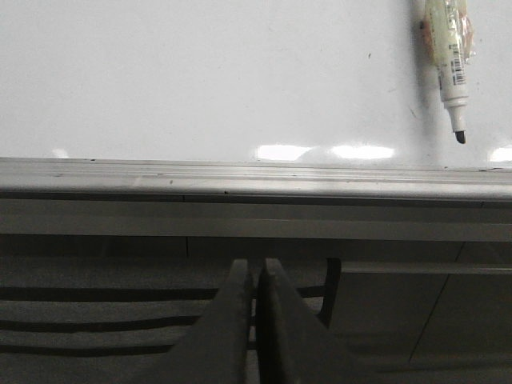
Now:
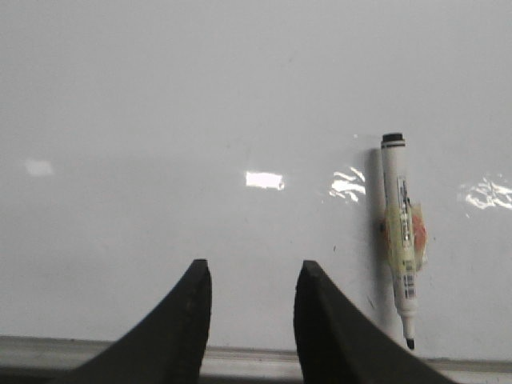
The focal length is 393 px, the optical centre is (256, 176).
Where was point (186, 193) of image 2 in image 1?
[204, 1]
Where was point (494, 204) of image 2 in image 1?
out of view
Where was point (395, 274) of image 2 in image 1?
[440, 63]
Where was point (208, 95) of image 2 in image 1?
out of view
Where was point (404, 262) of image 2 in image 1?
[450, 47]
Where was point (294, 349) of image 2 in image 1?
[329, 163]
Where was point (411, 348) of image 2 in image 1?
[462, 142]
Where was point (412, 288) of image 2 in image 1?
[461, 74]
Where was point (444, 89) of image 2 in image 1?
out of view
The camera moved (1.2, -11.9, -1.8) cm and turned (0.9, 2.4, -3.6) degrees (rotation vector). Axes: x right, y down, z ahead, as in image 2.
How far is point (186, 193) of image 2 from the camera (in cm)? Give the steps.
Match in image 1: (204, 1)
Lens distortion: small
Without the rotation = (204, 1) rotated by (-0.9, -2.4, 3.6) degrees = (198, 4)
Disparity in y = 4 - 193 = -189 px
Pixels from centre = 4 - 176 = -172 px
Depth = (focal length * move down - pixels from centre * move ahead) / disparity = (393 * (-11.9) - (-172) * (-1.8)) / (-189) = (-4676.7 - 309.6) / (-189) = -4986.3 / (-189) = 26.4 cm
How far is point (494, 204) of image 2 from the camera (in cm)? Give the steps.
Match in image 1: out of view, so can't triangulate
Depth ~ 28.4 cm
